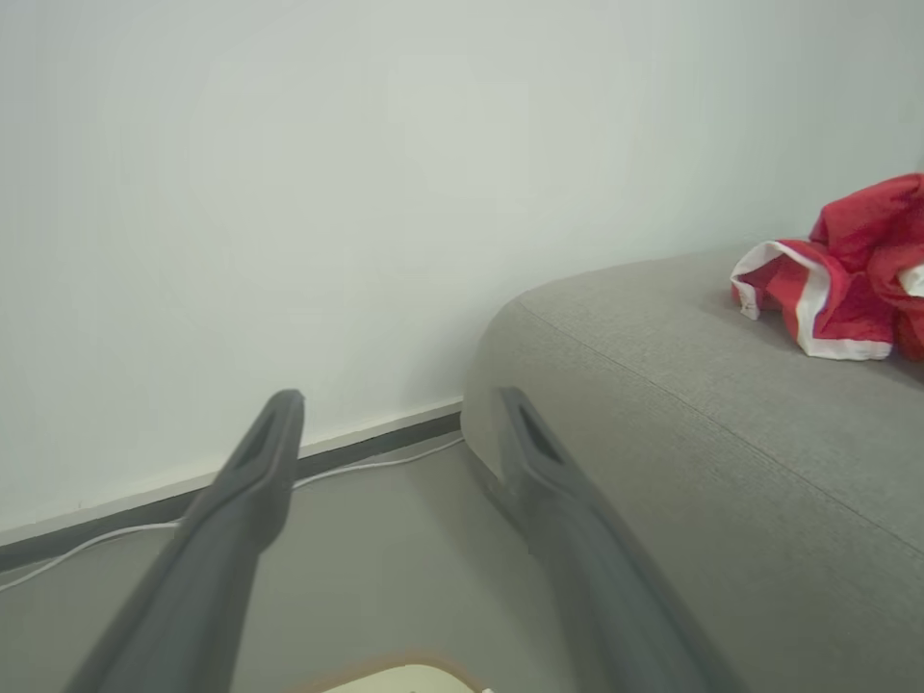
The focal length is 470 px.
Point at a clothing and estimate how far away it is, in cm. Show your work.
Location: (867, 289)
Opposite edges: (849, 360), (905, 175)
Size in the image = √((905 - 849)² + (360 - 175)²) = 193 px
Physical size ≈ 16.5 cm
Depth = focal length × physical size / size in the image = 470 × 16.5 / 193 = 40.2 cm
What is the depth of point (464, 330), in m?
0.81
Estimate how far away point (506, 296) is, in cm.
81.2
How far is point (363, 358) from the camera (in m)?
0.73
